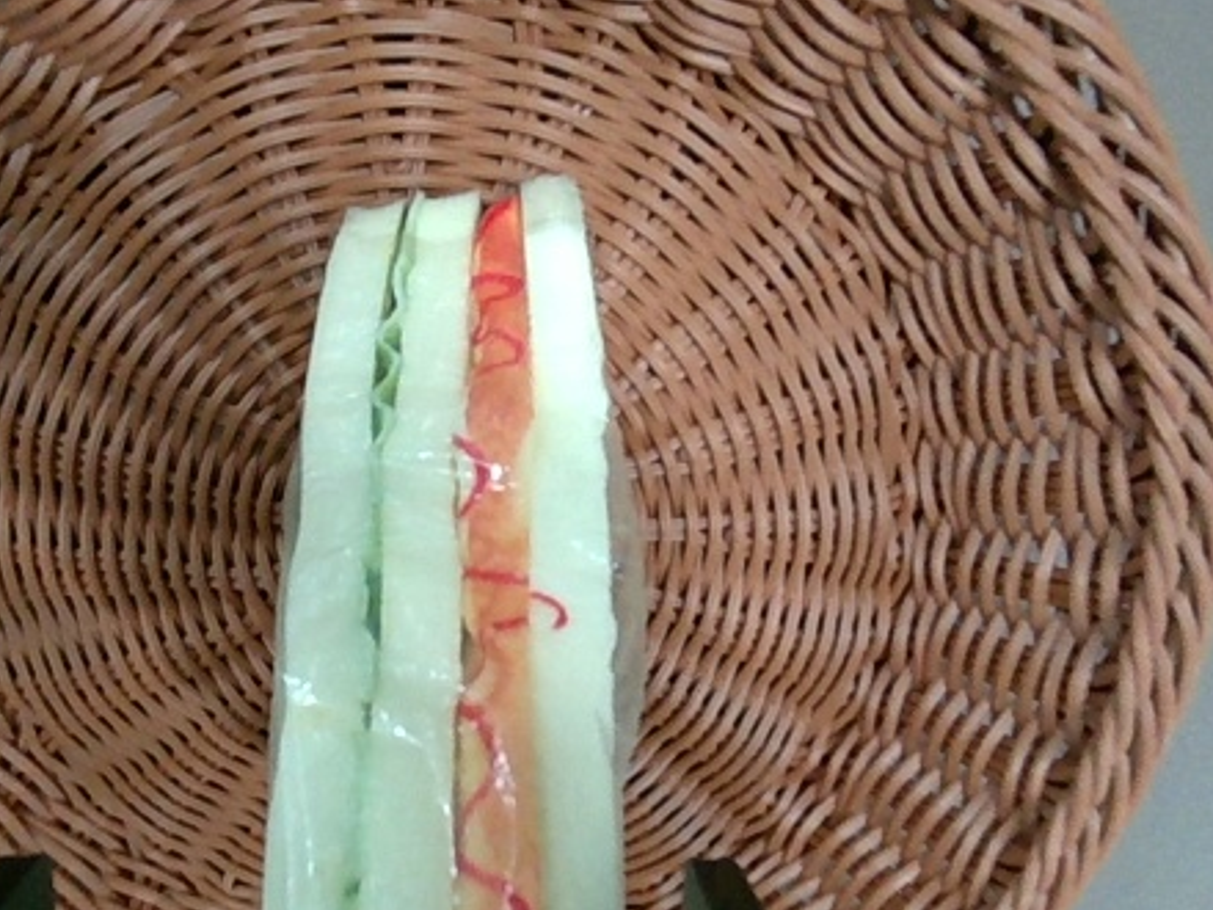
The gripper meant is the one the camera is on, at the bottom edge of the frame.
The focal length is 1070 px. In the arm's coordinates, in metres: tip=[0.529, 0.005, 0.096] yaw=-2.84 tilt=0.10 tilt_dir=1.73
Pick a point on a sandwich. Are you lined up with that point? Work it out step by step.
Sandwich: pixel (450, 657)
Going straight down, the gripper lands at: (377, 875)
Gap right in the picture ≈ 0.013 m
Gap up in the picture ≈ 0.037 m
Picture right, in the arm's axes = (cos(yaw), sin(yaw)) = (cos(-2.84), sin(-2.84)) = (-0.955, -0.297)
Picture up, in the arm's axes = (-sin(yaw), cos(yaw)) = (0.297, -0.955)
Move = gap right × picture right + gap up × picture up = 0.013 × (-0.955, -0.297) + 0.037 × (0.297, -0.955) = (-0.001, -0.039) m
New position = tip + move = (0.529, 0.005) + (-0.001, -0.039) = (0.528, -0.034) m
Length of the move = √((-0.001)² + (-0.039)²) = 0.039 m
Lined up (within 0.02 m)? 0.039 ≥ 0.02, so no
